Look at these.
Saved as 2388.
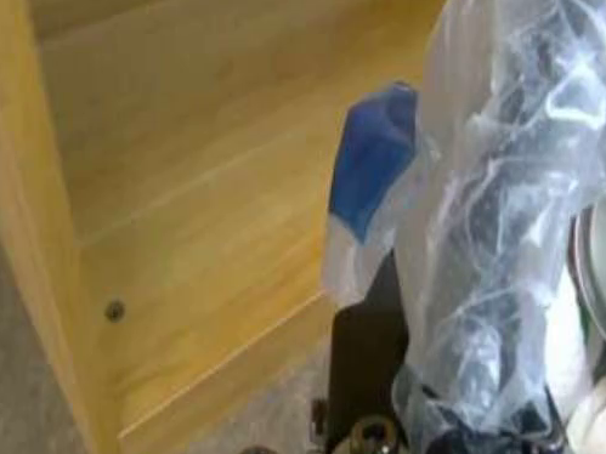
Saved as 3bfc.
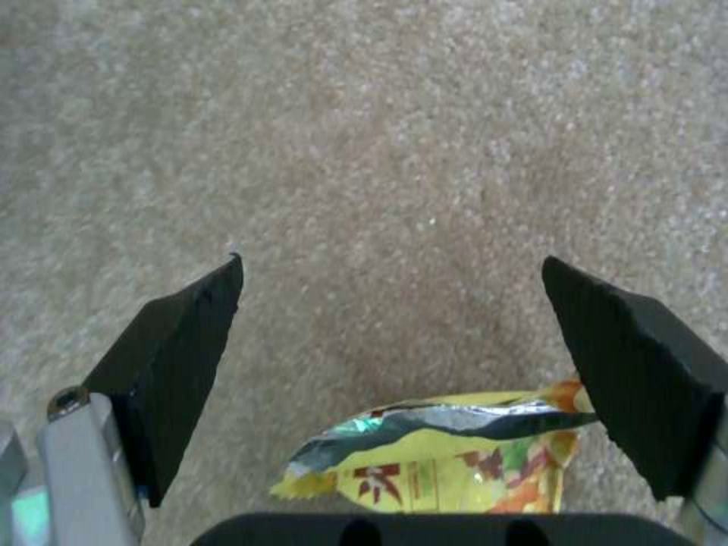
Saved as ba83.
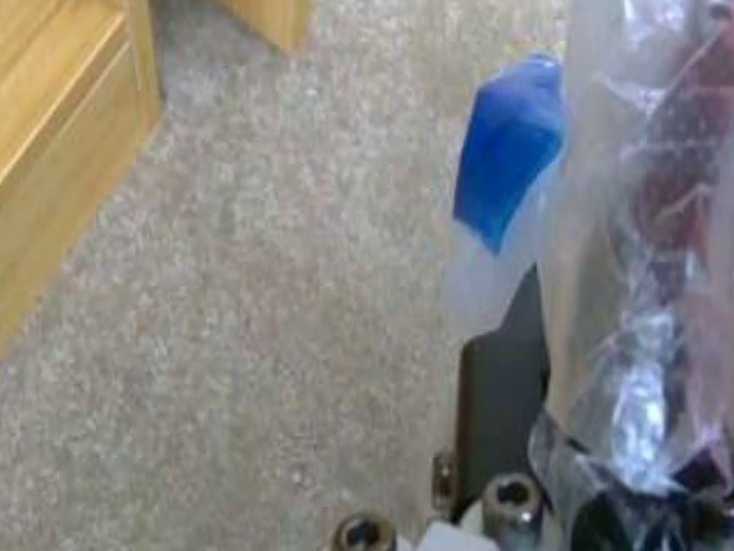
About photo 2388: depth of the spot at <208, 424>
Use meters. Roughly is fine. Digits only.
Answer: 0.49
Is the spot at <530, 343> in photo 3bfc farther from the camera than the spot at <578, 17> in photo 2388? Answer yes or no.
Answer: yes
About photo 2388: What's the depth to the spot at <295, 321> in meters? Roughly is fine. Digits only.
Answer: 0.49
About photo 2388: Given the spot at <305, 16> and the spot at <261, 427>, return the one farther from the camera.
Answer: spot at <305, 16>
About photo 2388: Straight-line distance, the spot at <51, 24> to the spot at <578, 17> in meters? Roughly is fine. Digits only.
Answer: 0.54
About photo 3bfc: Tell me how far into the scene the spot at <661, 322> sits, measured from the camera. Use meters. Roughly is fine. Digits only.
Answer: 0.09
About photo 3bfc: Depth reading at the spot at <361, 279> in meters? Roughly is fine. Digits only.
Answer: 0.18
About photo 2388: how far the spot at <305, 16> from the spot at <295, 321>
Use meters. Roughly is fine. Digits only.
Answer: 0.26
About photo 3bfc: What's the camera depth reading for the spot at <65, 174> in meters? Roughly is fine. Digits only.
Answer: 0.21
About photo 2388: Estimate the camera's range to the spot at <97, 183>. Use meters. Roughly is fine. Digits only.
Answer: 0.49
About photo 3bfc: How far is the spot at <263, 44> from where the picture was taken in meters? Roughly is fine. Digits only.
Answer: 0.20
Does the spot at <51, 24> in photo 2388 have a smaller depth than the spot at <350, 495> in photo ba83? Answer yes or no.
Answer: no
